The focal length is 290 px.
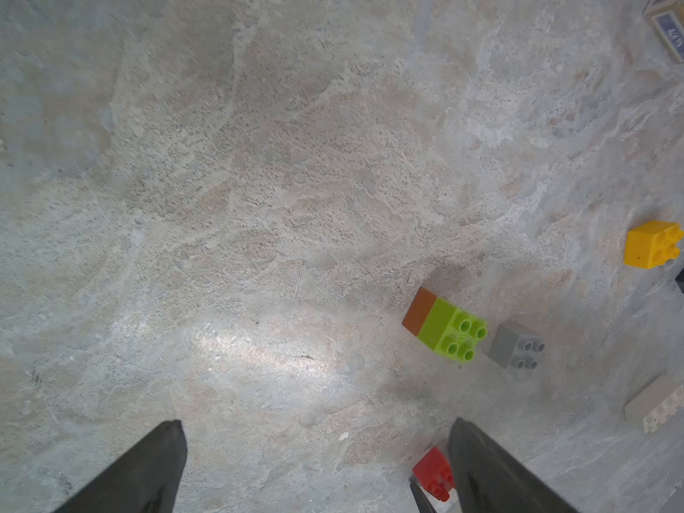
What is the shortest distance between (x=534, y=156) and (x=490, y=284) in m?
0.094

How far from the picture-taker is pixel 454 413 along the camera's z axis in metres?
0.269

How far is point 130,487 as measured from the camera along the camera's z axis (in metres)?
0.061

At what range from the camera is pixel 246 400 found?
18.8 cm

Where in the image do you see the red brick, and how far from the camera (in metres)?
(434, 473), 0.260 metres

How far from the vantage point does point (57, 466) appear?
0.501 feet

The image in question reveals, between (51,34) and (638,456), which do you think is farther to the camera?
(638,456)

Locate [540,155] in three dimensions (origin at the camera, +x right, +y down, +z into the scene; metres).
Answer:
(0.143, -0.068, 0.225)

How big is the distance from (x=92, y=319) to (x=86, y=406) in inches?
2.08

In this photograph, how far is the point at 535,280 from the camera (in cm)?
26.0

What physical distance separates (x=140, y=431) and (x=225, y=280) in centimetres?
10.8

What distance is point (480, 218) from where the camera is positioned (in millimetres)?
221

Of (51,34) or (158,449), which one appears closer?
(158,449)

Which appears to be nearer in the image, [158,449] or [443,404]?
[158,449]

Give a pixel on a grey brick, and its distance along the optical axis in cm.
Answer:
[516,346], 25.3 cm

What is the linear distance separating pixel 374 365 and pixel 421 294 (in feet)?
0.205

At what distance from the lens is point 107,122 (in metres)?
0.126

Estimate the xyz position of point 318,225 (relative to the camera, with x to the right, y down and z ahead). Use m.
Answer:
(-0.016, -0.017, 0.176)

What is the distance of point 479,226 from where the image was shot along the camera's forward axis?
223 millimetres
